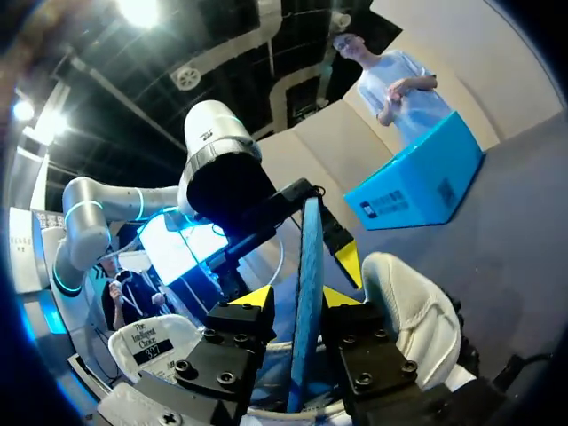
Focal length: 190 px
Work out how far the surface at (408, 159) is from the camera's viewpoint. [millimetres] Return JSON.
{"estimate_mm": 260}
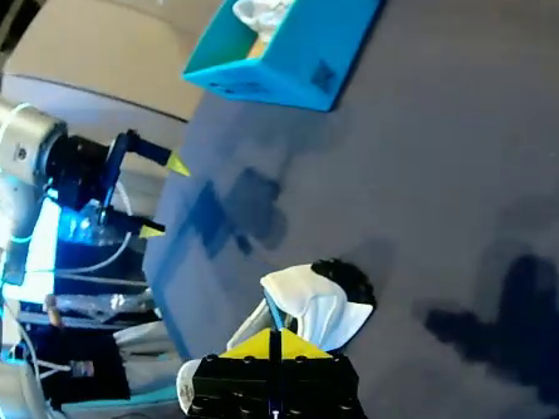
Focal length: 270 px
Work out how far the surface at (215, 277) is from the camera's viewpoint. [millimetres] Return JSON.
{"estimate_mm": 508}
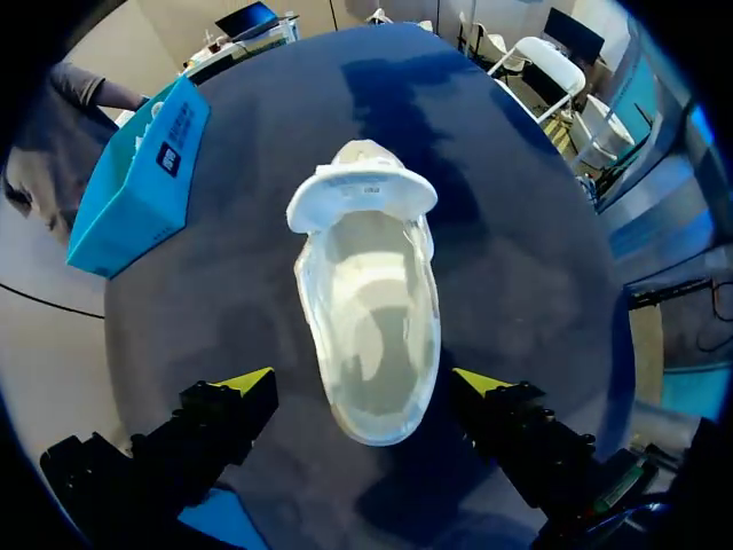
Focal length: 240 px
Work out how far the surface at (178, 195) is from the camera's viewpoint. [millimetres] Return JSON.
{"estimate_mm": 290}
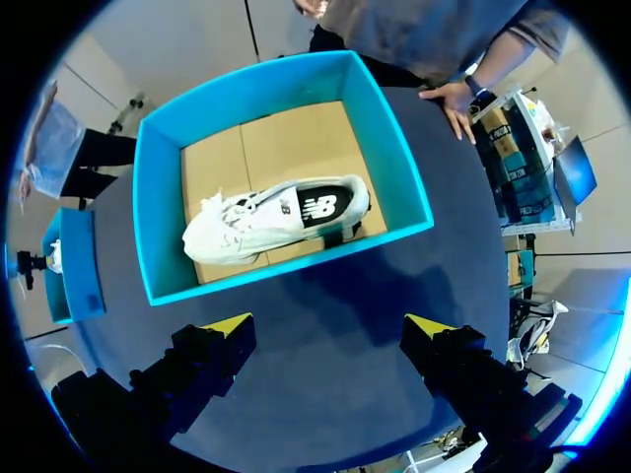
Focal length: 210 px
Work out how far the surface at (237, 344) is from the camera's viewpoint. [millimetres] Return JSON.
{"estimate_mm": 81}
